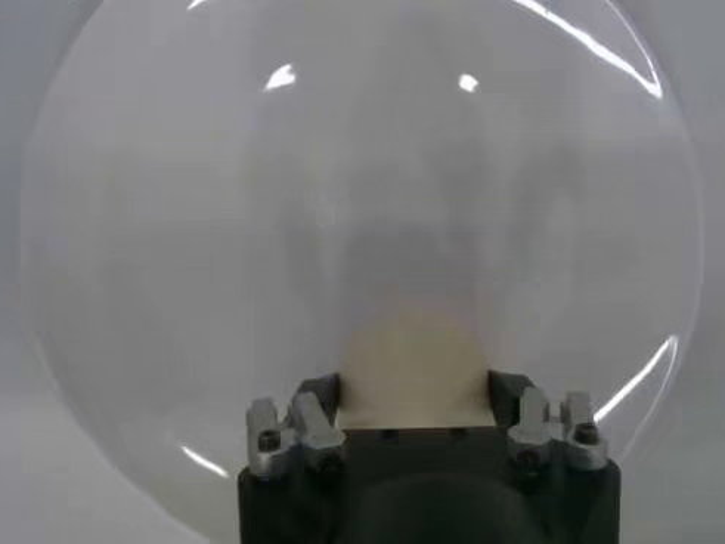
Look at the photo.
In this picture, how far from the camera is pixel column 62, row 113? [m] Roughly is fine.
0.24 meters, roughly.
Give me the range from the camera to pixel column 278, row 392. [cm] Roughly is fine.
25 centimeters from the camera.
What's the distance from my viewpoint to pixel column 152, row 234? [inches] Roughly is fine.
10 inches or so.
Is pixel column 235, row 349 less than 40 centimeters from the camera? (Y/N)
Y.
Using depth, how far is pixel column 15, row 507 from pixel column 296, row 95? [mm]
Just about 249 millimeters.
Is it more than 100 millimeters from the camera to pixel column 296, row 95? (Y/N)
Y.
